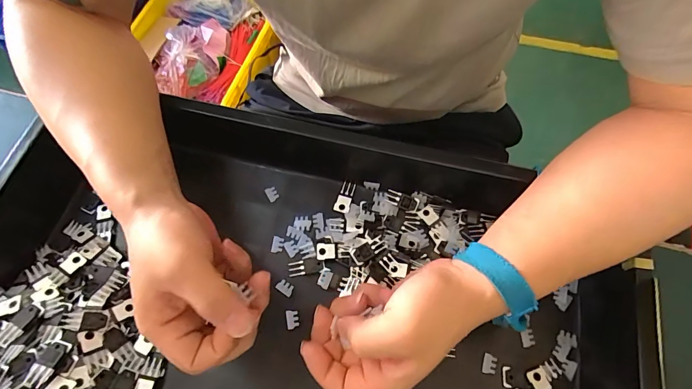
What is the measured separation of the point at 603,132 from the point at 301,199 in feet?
0.884

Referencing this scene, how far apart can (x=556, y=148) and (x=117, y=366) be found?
4.772 ft

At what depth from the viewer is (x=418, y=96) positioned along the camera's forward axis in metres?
0.443

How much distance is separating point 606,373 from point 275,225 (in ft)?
1.058

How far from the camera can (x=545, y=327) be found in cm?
33.4

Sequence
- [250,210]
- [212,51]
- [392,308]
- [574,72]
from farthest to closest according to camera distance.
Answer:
[574,72], [212,51], [250,210], [392,308]

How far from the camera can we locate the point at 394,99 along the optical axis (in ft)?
1.441

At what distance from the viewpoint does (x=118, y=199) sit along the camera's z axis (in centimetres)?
26.0

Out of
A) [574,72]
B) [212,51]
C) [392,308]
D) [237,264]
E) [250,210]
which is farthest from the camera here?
[574,72]

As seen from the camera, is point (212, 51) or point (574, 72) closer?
point (212, 51)

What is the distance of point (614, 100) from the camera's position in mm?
1264

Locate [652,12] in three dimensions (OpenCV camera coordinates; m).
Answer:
(0.191, -0.113, 0.232)

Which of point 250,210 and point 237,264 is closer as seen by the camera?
point 237,264

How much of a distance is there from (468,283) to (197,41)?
51.45 inches

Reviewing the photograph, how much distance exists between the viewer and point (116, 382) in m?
0.306

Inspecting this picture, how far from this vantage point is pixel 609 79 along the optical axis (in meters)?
1.286

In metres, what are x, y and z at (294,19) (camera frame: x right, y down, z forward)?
(-0.047, -0.158, 0.338)

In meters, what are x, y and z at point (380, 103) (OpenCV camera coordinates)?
(0.042, -0.109, 0.447)

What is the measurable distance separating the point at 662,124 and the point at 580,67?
4.334ft

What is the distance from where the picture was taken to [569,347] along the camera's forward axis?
326 mm

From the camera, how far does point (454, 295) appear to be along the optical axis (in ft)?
0.769

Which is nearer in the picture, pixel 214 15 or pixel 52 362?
pixel 52 362

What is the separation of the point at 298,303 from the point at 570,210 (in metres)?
0.237
